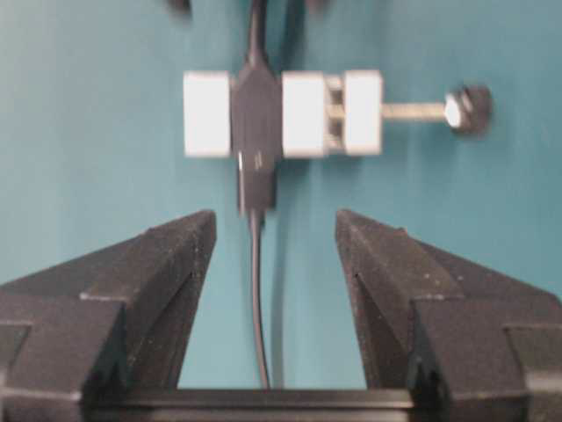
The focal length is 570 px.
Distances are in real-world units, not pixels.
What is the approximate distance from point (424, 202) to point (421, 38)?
0.064 meters

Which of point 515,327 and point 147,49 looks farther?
point 147,49

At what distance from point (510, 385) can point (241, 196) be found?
0.139 metres

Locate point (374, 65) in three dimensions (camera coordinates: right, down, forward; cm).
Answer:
(3.8, -5.9, 22.1)

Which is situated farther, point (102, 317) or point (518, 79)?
point (518, 79)

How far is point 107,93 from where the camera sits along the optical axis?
21.8 centimetres

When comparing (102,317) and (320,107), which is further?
(320,107)

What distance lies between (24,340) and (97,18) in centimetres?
17.2

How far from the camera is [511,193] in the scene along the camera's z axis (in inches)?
9.12

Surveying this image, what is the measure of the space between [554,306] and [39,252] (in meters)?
0.196

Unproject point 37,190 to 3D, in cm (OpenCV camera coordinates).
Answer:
(-9.4, -1.1, 22.3)

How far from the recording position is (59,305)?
82 millimetres

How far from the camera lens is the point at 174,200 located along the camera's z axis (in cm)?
22.5

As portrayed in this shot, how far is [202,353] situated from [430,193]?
114 mm

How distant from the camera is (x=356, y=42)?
220 mm

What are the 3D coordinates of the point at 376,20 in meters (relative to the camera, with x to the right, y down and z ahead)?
(0.038, -0.076, 0.218)

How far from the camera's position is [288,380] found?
23.6 centimetres

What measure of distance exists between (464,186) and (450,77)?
0.044m

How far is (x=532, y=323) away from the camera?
0.264 ft

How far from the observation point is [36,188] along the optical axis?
0.730 ft

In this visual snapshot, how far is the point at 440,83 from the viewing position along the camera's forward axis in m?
0.223
